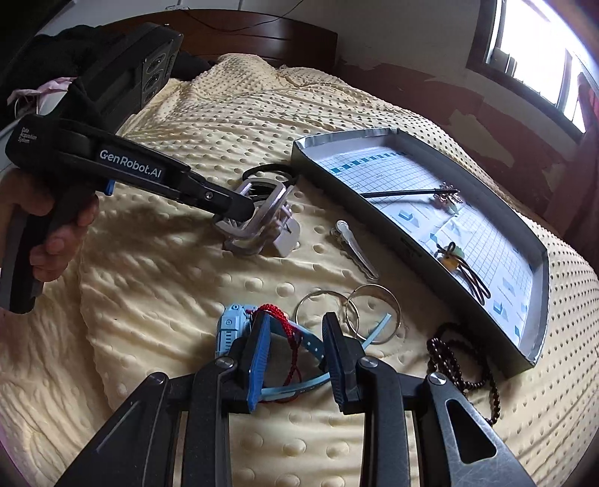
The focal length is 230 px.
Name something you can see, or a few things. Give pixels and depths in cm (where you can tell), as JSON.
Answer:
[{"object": "tray", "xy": [539, 262]}, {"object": "blue watch", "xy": [232, 326], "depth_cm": 11.1}, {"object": "bedspread", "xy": [187, 300], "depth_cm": 14.7}, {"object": "hairpin", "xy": [407, 192], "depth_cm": 24.1}]

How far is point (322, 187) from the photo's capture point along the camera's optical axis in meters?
0.226

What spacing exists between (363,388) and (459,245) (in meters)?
0.223

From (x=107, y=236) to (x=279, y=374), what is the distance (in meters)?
0.195

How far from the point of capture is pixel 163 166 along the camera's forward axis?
0.087m

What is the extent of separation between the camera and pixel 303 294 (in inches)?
6.19

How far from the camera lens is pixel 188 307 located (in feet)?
0.472

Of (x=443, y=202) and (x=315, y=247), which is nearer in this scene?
(x=315, y=247)

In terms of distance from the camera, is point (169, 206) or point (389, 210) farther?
point (389, 210)

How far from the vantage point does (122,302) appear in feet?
0.434

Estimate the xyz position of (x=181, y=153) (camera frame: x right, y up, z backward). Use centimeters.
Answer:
(-13.8, 13.0, -23.3)

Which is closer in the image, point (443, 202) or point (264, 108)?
point (443, 202)

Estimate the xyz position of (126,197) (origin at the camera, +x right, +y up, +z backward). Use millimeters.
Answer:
(-169, 63, -179)

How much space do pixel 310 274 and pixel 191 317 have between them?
0.088 metres

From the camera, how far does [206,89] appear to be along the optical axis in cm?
46.3

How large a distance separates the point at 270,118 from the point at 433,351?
38.4 centimetres

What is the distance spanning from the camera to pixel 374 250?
189mm

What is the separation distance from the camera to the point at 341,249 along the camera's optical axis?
7.22 inches
